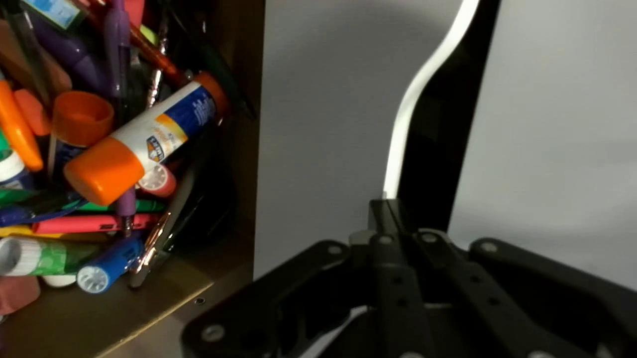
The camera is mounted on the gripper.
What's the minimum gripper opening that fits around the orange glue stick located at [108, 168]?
26 millimetres
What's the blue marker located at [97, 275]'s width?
16 millimetres
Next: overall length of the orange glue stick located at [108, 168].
99 millimetres
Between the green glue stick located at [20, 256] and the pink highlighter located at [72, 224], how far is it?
30 millimetres
